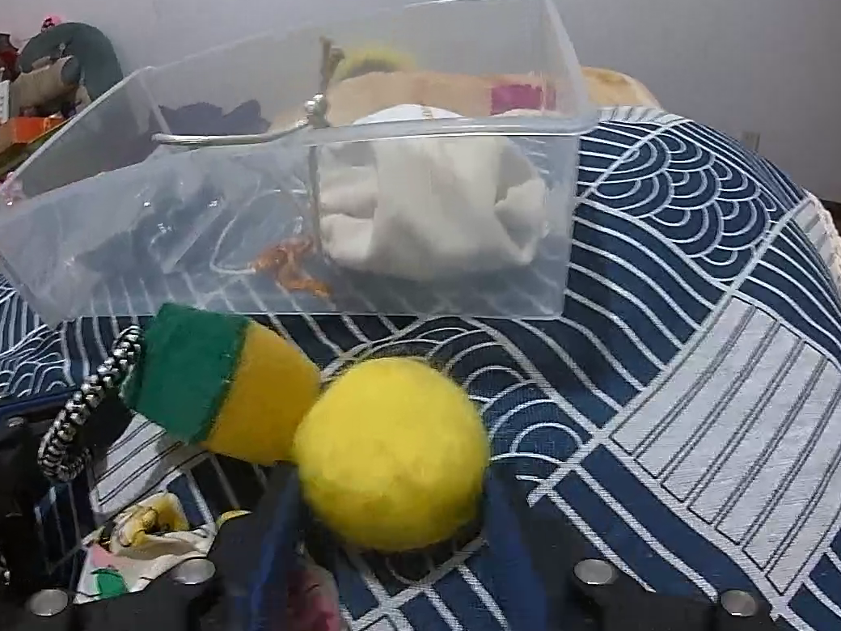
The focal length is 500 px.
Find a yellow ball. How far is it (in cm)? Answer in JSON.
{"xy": [392, 449], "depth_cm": 10.8}
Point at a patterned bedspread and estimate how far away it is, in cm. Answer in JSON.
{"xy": [697, 412], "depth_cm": 12.6}
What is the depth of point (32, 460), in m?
0.12
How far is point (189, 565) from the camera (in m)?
0.08
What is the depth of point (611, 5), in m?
1.09
